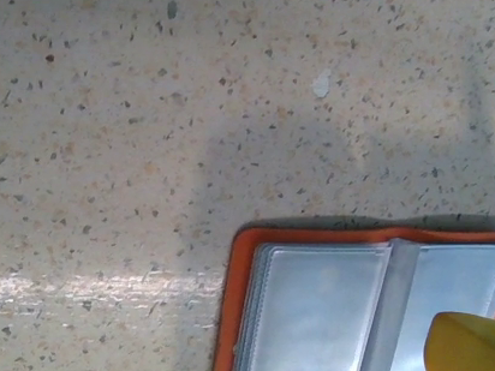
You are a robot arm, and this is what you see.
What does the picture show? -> It shows an open orange holder with clear plastic sleeves on a speckled surface, with part of a yellow object at the right edge.
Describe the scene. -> An open orange-edged holder with clear plastic sleeves lies on a pale speckled surface. A yellow, rounded object pokes in at the lower right, over the sleeves. Soft shadows fall across the surface, and a bright band of reflected light shows at the lower left.
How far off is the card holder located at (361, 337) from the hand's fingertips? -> 13.1 cm
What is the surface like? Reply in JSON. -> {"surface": "speckled, terrazzo-like", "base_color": "pale beige-grey", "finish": "slightly shiny"}
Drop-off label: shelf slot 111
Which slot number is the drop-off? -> Slot 111
